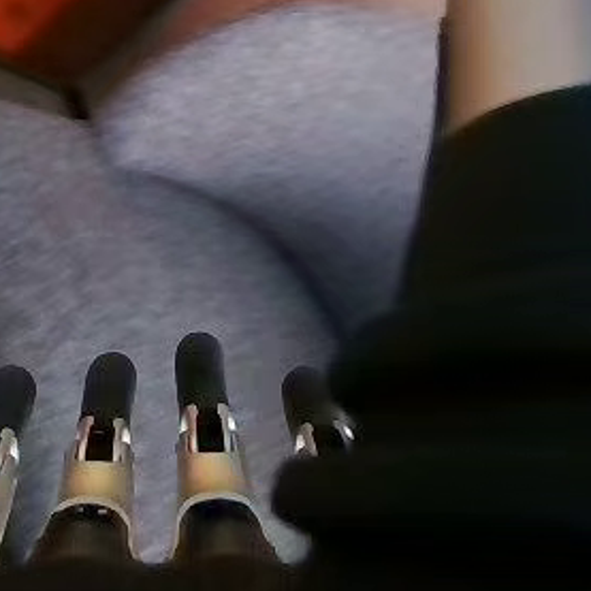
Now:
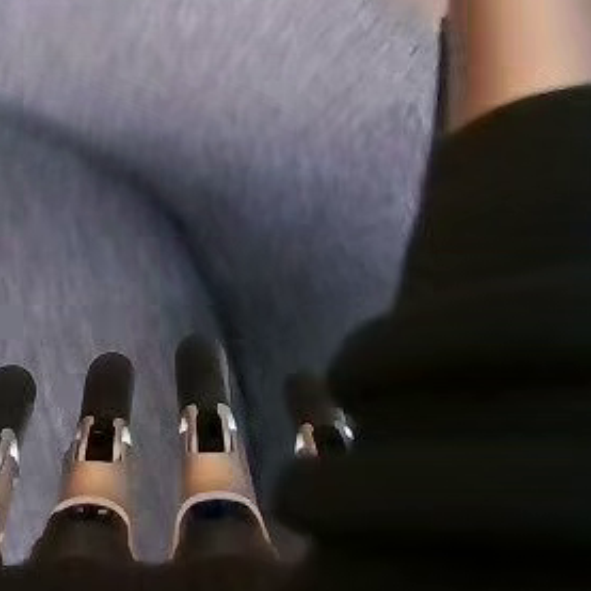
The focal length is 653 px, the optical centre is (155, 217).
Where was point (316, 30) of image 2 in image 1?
[399, 81]
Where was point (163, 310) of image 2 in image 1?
[296, 327]
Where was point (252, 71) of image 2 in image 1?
[349, 120]
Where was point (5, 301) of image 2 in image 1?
[194, 327]
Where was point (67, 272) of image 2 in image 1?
[226, 301]
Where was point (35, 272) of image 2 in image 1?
[207, 302]
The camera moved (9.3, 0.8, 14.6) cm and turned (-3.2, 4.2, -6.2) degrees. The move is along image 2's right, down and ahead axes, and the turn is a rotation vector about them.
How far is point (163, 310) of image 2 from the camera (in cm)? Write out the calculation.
Same point in image 1: (296, 327)
Lens distortion: small
Corrected for the turn = (296, 327) rotated by (3.2, -4.2, 6.2) degrees = (235, 300)
Parallax in x = 235 − 163 = 72 px
Pixels from centre = 235 − 155 = 80 px
Depth = (focal length × move right − pixels from centre × move ahead) / parallax = (653 × 9.3 − 80 × 14.6) / 72 = (6072.9 − 1168) / 72 = 4904.9 / 72 = 68.1 cm
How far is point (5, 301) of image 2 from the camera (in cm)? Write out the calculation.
Same point in image 1: (194, 327)
Lens distortion: small
Corrected for the turn = (194, 327) rotated by (3.2, -4.2, 6.2) degrees = (136, 291)
Parallax in x = 136 − 5 = 131 px
Pixels from centre = 136 − 155 = -19 px
Depth = (focal length × move right − pixels from centre × move ahead) / parallax = (653 × 9.3 − (-19) × 14.6) / 131 = (6072.9 − (-277.4)) / 131 = 6350.3 / 131 = 48.5 cm
